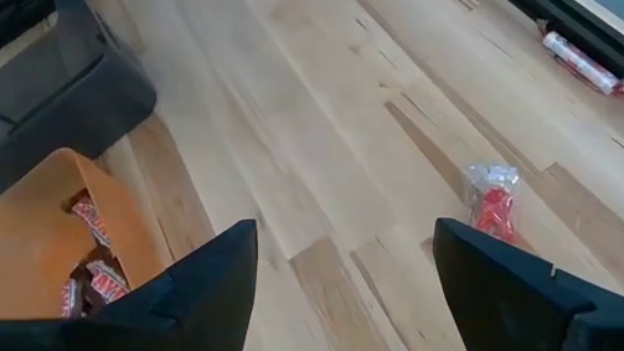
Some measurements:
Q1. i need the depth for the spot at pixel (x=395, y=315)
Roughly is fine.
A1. It's 28 centimetres away.

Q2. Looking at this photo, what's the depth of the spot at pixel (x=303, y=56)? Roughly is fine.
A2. The camera is 38 centimetres from the spot at pixel (x=303, y=56).

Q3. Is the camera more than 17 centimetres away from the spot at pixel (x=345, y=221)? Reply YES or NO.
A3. YES

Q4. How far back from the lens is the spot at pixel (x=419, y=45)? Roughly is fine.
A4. It's about 35 centimetres away.

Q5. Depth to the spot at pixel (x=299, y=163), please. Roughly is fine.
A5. Looks like 34 centimetres.

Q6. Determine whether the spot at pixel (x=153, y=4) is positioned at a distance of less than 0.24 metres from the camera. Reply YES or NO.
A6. NO

